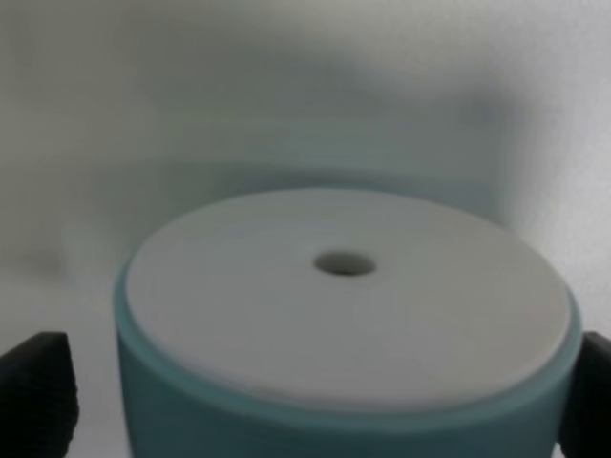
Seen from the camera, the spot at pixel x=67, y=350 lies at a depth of 11.4 cm.
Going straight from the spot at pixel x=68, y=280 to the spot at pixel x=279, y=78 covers 8.1 cm.
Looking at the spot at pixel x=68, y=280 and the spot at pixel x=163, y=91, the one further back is the spot at pixel x=68, y=280.
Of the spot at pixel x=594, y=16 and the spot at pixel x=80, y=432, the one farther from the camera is the spot at pixel x=80, y=432.
